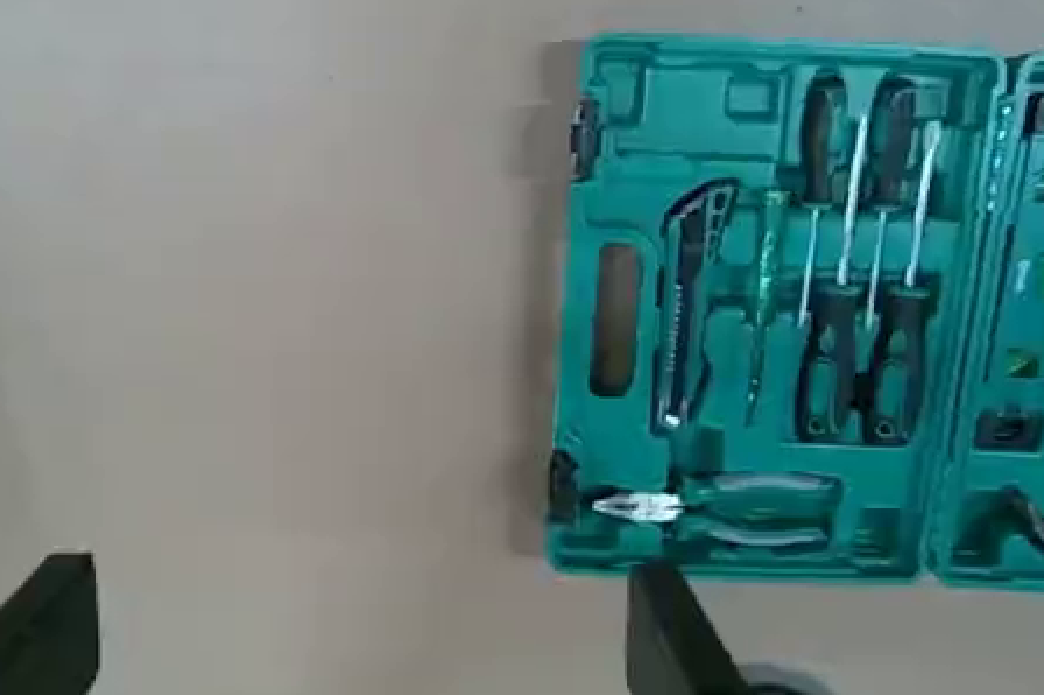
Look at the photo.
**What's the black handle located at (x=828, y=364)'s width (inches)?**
The true width of the black handle located at (x=828, y=364) is 1.4 in.

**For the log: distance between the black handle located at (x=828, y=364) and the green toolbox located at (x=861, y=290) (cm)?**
The 3D distance between the black handle located at (x=828, y=364) and the green toolbox located at (x=861, y=290) comes to 5.2 cm.

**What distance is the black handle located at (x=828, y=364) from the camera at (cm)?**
The black handle located at (x=828, y=364) appears at a camera distance of 58.3 cm.

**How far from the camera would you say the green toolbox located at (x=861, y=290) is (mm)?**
Looking through the camera, the green toolbox located at (x=861, y=290) is about 573 mm away.

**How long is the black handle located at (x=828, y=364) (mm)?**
Along its longest axis, the black handle located at (x=828, y=364) measures 104 mm.

